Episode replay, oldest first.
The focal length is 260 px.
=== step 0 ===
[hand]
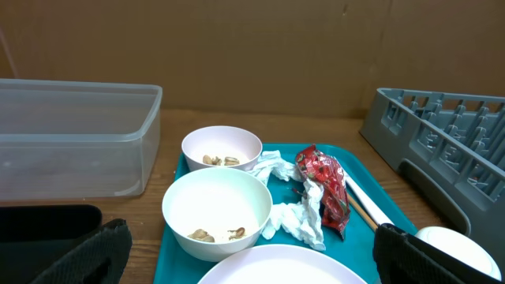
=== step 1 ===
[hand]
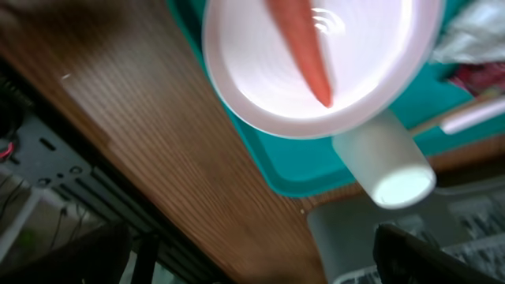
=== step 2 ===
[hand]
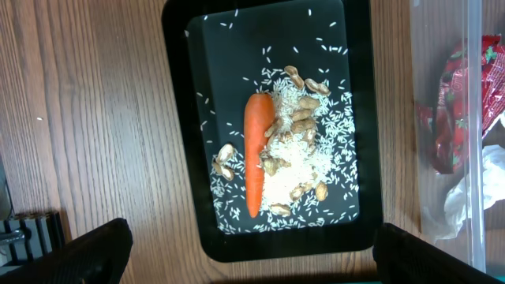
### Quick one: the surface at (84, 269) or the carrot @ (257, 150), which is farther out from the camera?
the carrot @ (257, 150)

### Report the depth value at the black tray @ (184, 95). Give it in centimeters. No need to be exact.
~27cm

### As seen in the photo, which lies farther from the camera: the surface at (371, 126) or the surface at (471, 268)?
the surface at (371, 126)

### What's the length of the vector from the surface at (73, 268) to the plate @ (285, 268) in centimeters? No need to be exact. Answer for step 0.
~22cm

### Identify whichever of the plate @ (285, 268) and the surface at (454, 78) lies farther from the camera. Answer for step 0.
the surface at (454, 78)

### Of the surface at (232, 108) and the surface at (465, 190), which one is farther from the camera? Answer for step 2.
the surface at (232, 108)

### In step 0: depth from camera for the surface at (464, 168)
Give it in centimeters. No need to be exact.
~33cm

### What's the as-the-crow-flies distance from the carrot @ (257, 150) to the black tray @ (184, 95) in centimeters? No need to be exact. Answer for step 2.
~10cm

